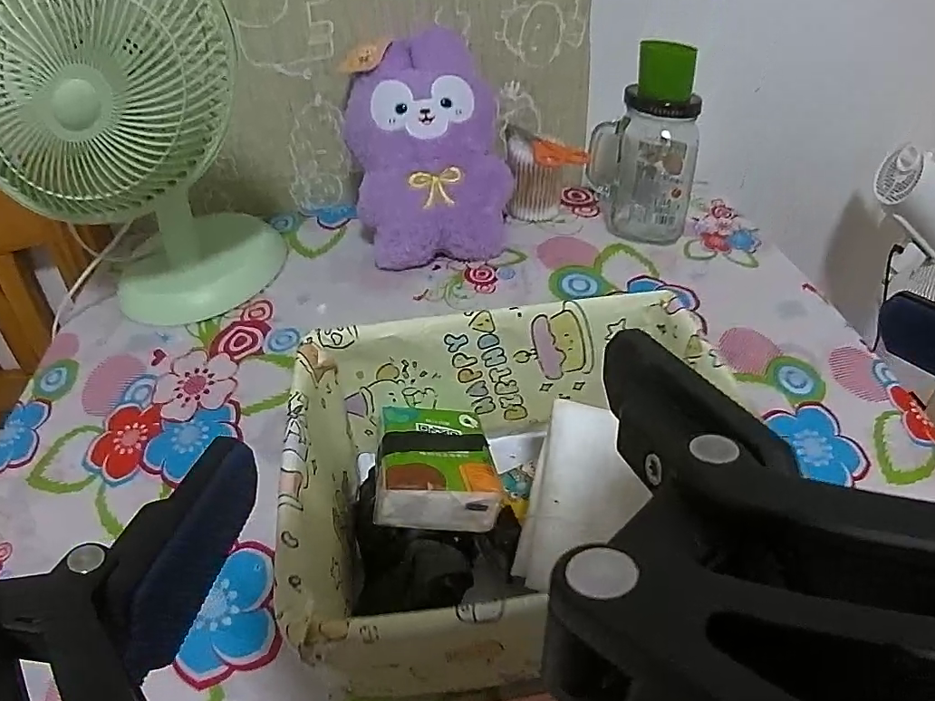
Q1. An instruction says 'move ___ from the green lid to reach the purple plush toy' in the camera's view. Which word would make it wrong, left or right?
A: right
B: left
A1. A

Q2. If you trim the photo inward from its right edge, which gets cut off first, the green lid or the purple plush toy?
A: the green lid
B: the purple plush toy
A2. A

